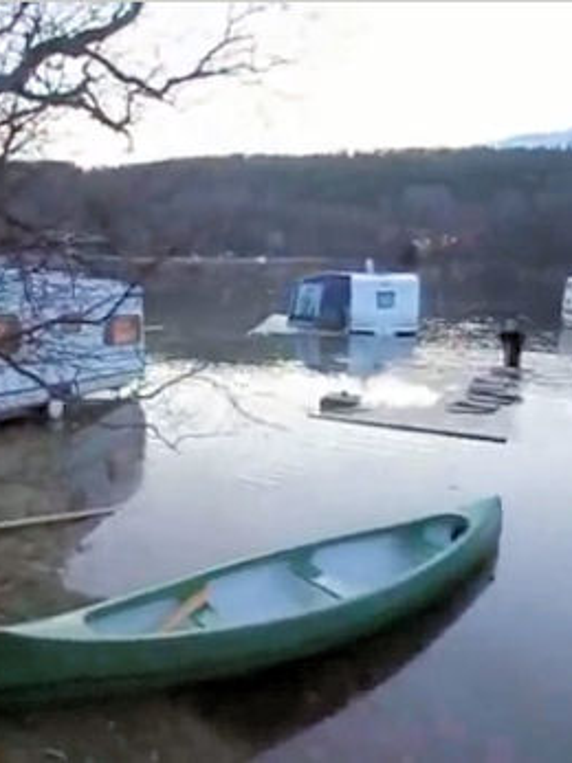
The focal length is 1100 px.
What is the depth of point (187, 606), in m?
5.07
